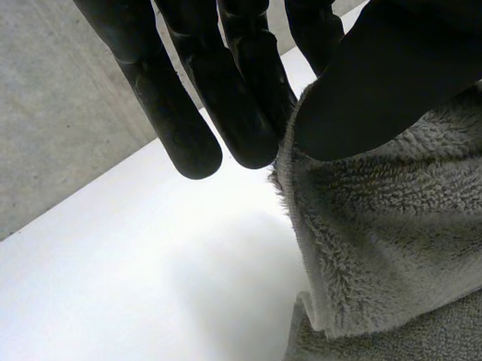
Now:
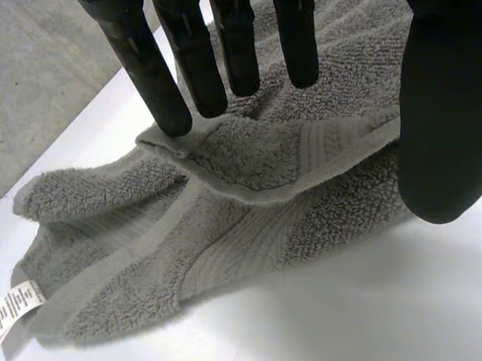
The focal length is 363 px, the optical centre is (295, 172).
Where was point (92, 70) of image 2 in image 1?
[143, 125]
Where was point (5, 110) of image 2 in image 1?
[48, 149]
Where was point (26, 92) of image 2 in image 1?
[74, 135]
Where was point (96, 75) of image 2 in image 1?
[145, 130]
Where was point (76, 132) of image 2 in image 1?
[105, 188]
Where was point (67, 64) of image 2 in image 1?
[121, 116]
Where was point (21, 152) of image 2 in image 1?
[50, 190]
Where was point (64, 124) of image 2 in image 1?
[99, 171]
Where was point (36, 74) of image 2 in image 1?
[89, 120]
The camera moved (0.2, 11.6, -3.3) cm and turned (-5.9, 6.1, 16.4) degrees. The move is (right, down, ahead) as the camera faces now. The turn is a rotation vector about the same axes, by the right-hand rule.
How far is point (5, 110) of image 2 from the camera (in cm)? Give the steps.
In image 1: (48, 149)
Lens distortion: small
Corrected for the turn = (48, 149) rotated by (5.9, -6.1, -16.4) degrees = (-15, 191)
Shift in y = 191 - 110 = 81 px
Pixels from centre = 191 - 172 = 19 px
Depth = (focal length * move down - pixels from centre * move ahead) / shift = (363 * 11.6 - 19 * (-3.3)) / 81 = (4210.8 - (-62.7)) / 81 = 4273.5 / 81 = 52.8 cm
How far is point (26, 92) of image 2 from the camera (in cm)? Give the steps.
In image 1: (74, 135)
Lens distortion: small
Corrected for the turn = (74, 135) rotated by (5.9, -6.1, -16.4) degrees = (9, 169)
Shift in y = 169 - 92 = 77 px
Pixels from centre = 169 - 172 = -3 px
Depth = (focal length * move down - pixels from centre * move ahead) / shift = (363 * 11.6 - (-3) * (-3.3)) / 77 = (4210.8 - 9.9) / 77 = 4200.9 / 77 = 54.6 cm
